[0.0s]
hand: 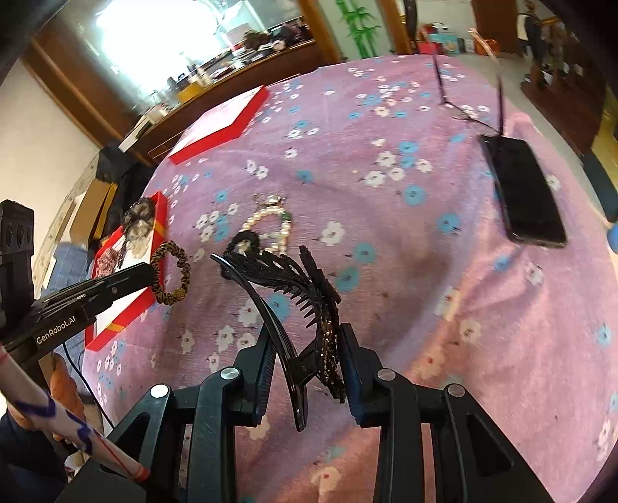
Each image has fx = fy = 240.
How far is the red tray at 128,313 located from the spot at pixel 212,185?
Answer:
About 26 centimetres.
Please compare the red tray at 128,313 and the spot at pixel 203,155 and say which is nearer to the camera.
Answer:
The red tray at 128,313.
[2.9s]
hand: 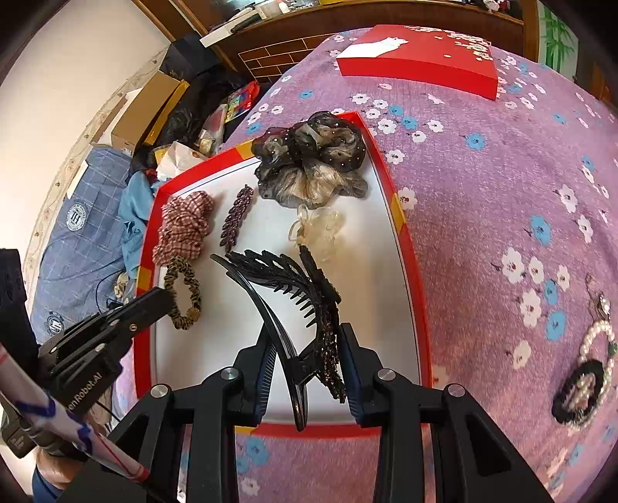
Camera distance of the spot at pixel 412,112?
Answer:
About 21 centimetres.
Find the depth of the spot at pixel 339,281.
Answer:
About 17 centimetres.
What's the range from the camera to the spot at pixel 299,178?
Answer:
About 17 centimetres.
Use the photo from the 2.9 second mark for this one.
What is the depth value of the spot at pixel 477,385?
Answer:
About 11 centimetres.
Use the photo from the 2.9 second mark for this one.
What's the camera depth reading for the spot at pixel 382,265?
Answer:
About 16 centimetres.
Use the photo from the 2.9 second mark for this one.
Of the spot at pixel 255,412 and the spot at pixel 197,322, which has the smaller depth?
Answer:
The spot at pixel 255,412.
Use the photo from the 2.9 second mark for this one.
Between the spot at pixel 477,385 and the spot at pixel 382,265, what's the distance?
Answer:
About 11 centimetres.
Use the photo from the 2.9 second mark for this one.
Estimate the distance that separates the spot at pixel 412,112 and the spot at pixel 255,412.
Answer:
About 30 centimetres.
